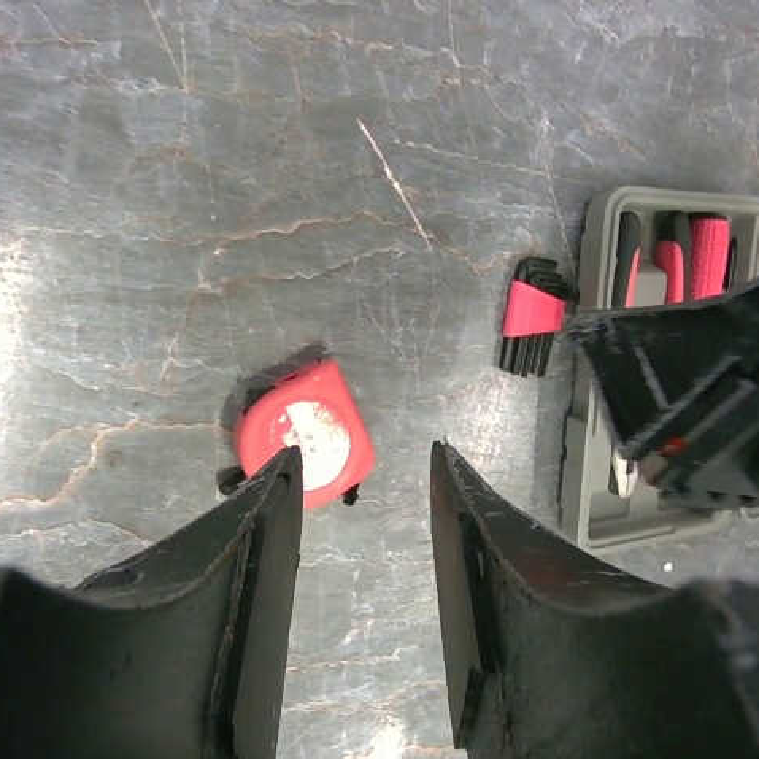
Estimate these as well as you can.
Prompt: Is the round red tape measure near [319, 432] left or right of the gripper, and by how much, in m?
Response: Left 0.021 m.

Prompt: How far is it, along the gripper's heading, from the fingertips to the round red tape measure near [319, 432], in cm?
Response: Approx. 8.2 cm.

